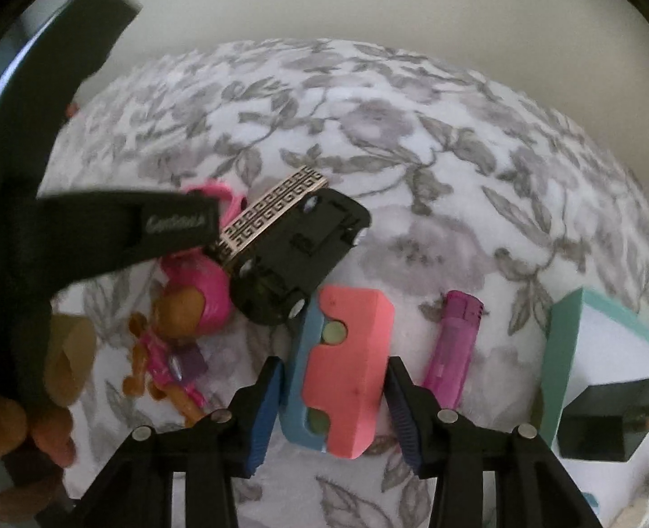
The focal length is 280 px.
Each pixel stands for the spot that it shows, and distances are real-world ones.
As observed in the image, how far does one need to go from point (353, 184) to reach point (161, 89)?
0.360 meters

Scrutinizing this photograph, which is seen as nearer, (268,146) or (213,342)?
(213,342)

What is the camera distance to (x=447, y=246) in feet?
0.471

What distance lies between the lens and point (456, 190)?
0.160 metres

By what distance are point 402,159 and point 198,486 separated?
0.195m

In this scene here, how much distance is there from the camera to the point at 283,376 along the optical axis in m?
0.110

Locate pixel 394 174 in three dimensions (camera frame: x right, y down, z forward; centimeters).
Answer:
(4.4, -5.8, 16.8)

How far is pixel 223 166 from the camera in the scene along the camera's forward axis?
0.618ft

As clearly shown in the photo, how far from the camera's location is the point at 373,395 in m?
0.099

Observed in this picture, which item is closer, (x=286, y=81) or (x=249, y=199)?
(x=249, y=199)

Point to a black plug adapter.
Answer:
(605,424)

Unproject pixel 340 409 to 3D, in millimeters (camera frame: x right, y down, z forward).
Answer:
(6, 55, 95)

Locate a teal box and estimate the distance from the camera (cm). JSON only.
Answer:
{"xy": [562, 370], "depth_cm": 8.6}

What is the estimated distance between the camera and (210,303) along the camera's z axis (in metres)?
0.108

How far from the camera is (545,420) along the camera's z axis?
0.267ft

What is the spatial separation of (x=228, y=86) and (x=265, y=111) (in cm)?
9.7

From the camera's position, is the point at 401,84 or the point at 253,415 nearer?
the point at 253,415

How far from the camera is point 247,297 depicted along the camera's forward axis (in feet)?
0.383

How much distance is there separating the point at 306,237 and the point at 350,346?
0.051 meters
